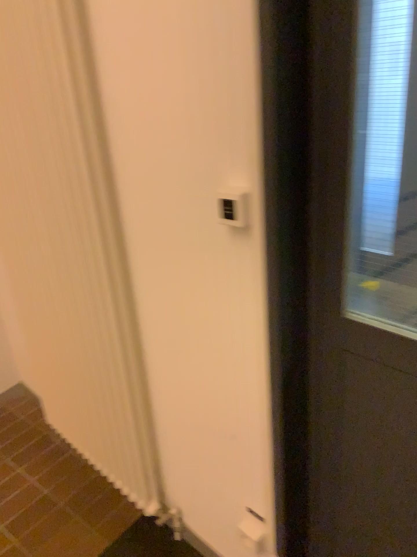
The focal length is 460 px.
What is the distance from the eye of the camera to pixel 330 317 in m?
0.99

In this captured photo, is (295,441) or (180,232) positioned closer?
(180,232)

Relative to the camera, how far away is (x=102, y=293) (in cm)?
139

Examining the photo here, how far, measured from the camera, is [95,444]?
5.87ft

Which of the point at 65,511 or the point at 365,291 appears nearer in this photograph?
the point at 365,291

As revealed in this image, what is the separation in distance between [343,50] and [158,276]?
687mm

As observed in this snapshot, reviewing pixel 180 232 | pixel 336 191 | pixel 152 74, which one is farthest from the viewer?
pixel 180 232

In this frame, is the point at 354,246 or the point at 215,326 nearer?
the point at 354,246

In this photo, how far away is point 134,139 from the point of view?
1.10m

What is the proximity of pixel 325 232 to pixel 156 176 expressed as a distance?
437 mm

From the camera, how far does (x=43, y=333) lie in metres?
1.77

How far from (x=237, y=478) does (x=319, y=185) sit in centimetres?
88

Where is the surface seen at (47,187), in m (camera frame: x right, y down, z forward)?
(-0.46, -0.24, 1.32)

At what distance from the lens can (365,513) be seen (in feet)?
3.76

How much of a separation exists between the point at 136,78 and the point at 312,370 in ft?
2.47

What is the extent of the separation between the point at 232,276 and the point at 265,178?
9.1 inches

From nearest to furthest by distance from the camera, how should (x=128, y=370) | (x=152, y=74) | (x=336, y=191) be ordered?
(x=336, y=191) < (x=152, y=74) < (x=128, y=370)

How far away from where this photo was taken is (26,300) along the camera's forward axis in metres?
1.73

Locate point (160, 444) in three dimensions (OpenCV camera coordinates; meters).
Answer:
(-0.16, 0.58, 1.58)

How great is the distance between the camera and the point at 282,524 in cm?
130

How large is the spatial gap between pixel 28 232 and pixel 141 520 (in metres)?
1.15

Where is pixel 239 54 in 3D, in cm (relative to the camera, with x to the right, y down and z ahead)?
(6, -41, 87)

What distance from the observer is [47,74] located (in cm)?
118
